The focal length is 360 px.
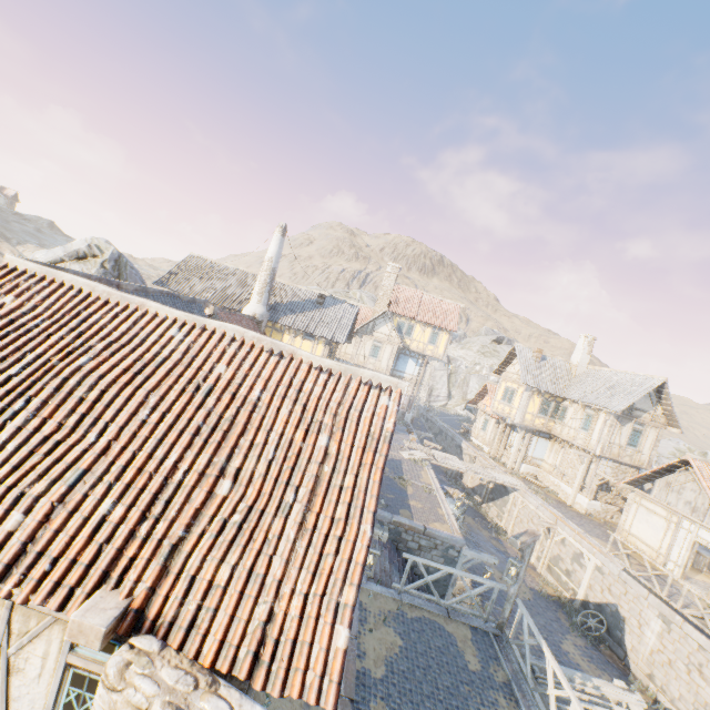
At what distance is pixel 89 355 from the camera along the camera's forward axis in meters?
5.64

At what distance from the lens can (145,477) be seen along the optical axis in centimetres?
461

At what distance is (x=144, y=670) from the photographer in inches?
130

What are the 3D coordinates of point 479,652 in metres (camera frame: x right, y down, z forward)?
(3.12, 7.44, 8.87)

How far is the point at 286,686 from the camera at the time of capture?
3.63 meters

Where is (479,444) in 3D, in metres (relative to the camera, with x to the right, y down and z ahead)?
(12.13, 8.68, 34.50)

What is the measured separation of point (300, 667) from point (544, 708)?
7472mm

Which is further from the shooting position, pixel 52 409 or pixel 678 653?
pixel 678 653

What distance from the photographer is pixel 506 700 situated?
25.5 feet

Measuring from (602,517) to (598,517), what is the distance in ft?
1.09

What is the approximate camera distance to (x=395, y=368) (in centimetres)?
3544

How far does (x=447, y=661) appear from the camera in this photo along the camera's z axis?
8.30 metres

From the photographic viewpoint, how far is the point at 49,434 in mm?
4758

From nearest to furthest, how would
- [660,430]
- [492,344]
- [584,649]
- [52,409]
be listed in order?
[52,409]
[584,649]
[660,430]
[492,344]

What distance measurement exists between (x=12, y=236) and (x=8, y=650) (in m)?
80.3

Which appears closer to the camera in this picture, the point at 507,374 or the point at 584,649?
the point at 584,649

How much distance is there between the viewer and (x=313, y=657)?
3789mm

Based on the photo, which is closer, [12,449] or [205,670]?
[205,670]

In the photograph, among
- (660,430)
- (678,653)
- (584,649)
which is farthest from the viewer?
(660,430)

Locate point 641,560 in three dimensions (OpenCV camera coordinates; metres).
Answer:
(14.88, 10.68, 18.42)

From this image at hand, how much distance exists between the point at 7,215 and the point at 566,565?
103687 mm

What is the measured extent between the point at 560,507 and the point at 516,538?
18.0 metres

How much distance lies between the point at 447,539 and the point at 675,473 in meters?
13.9
